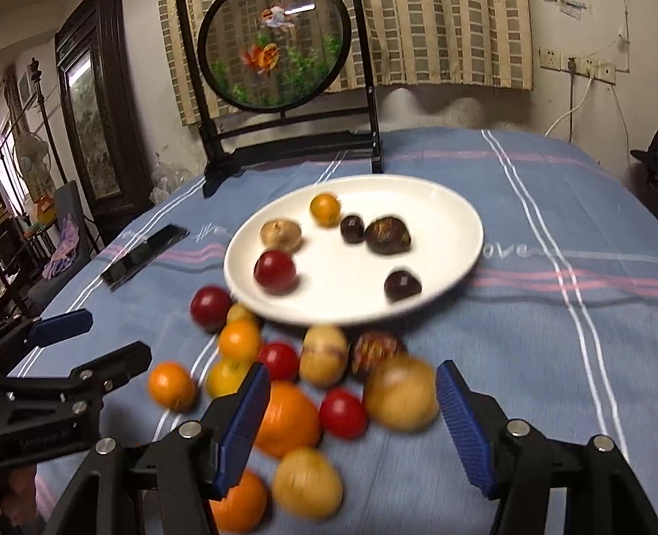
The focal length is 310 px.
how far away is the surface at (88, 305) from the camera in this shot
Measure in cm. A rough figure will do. 36cm
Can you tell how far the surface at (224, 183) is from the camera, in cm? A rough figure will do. 60cm
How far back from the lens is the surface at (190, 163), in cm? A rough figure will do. 145cm
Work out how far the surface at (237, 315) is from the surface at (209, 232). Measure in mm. 198mm
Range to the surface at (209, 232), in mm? 402mm
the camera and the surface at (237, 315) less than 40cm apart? Yes
